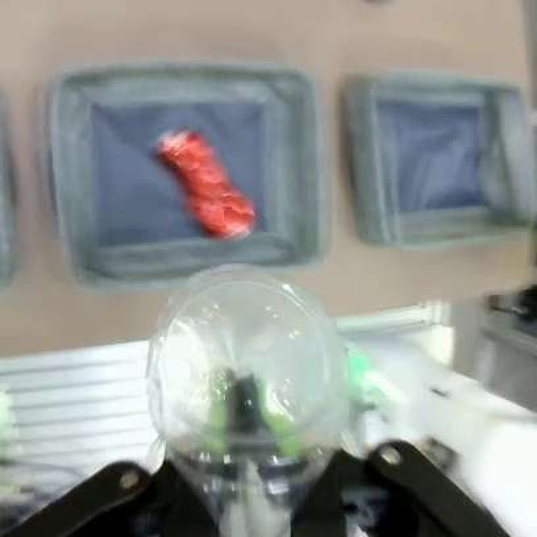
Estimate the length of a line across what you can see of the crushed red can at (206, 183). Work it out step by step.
Actual size ~ 5.0 cm
Endpoints: (188, 197), (226, 170)
Size in pixels = sqrt((226 - 188)**2 + (197 - 170)**2) = 47 px
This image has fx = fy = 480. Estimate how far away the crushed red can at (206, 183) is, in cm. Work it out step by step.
Distance from the camera = focal length * actual size / size in pixels = 480 * 5.0 / 47 = 51.1 cm
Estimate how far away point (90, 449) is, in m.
0.729
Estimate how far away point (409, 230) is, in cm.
62.3
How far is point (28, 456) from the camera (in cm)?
70.5
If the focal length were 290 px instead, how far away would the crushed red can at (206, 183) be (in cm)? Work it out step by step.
Distance from the camera = focal length * actual size / size in pixels = 290 * 5.0 / 47 = 30.9 cm
